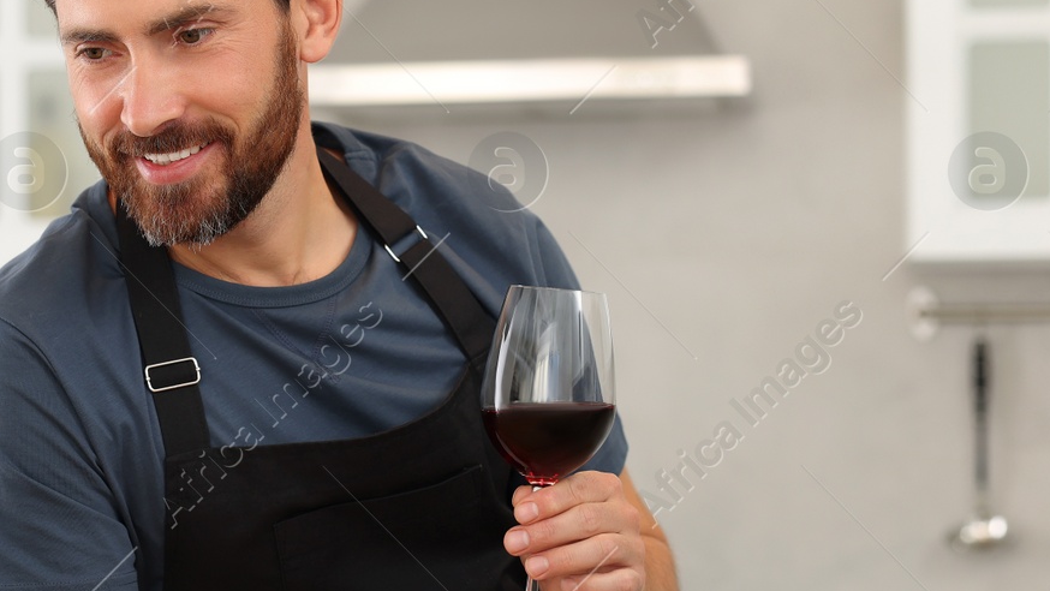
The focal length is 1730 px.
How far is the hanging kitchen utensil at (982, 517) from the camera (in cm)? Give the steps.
Opposite edges: (985, 336), (957, 545)
Physical size ≈ 38.5 cm
Size in pixels = sqrt((985 - 957)^2 + (545 - 336)^2) = 211 px
Distance from the camera = focal length * physical size / size in pixels = 1730 * 38.5 / 211 = 315.7 cm
